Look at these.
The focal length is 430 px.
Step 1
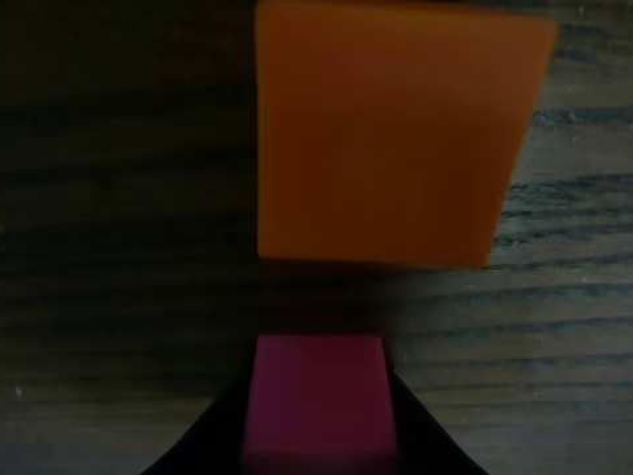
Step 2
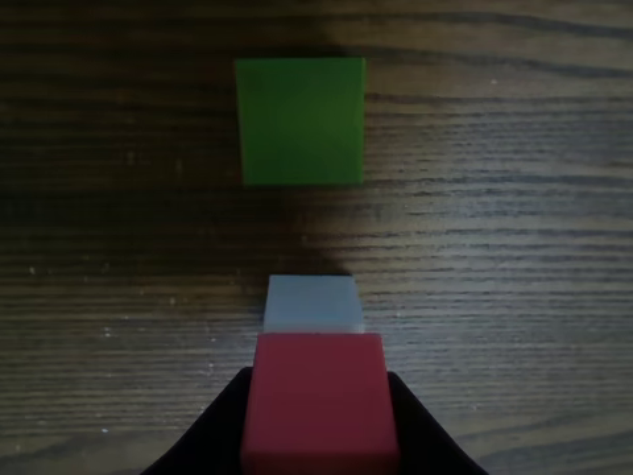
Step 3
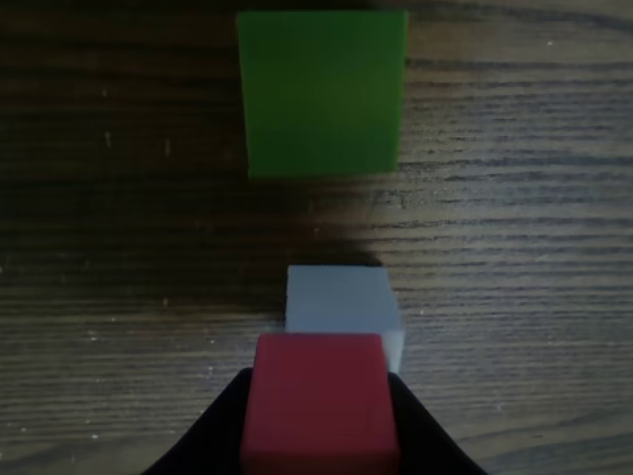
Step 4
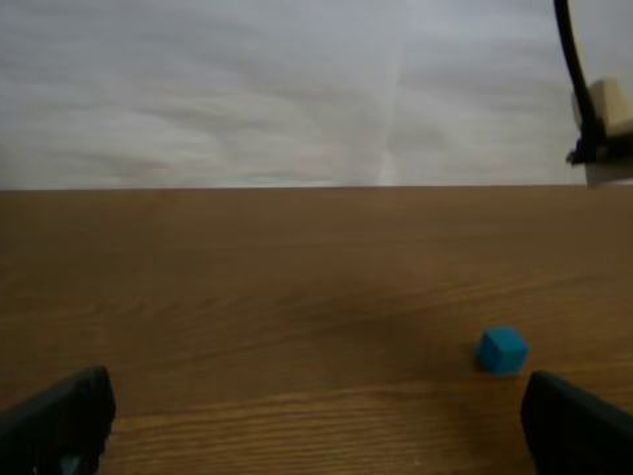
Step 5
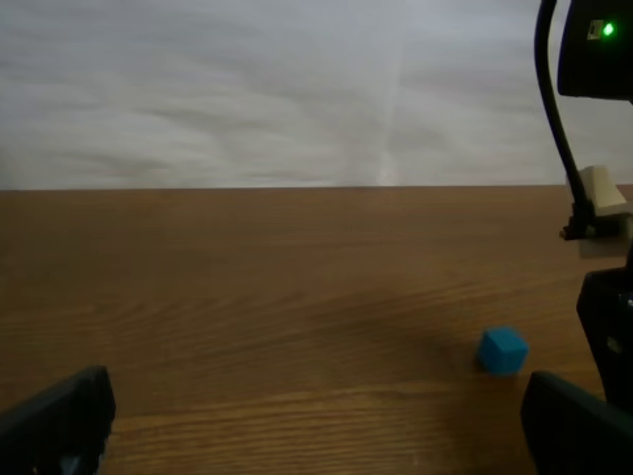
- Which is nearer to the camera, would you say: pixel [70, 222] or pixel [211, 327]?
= pixel [211, 327]
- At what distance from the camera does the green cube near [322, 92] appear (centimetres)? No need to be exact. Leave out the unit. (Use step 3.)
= 7
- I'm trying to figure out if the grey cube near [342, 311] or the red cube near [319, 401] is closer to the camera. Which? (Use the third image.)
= red cube
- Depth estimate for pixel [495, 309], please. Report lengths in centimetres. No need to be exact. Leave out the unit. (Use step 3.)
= 12
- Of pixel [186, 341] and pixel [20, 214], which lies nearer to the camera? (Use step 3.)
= pixel [20, 214]
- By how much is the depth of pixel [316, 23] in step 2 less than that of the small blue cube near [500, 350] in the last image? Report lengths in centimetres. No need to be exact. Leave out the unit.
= 24
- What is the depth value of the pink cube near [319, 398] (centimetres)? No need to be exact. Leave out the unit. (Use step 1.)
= 8
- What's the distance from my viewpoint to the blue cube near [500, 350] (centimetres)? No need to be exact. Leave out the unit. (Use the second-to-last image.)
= 34
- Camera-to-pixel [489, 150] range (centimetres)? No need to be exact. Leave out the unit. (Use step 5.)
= 68
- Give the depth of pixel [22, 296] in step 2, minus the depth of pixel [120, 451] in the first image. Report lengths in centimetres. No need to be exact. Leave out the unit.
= 2
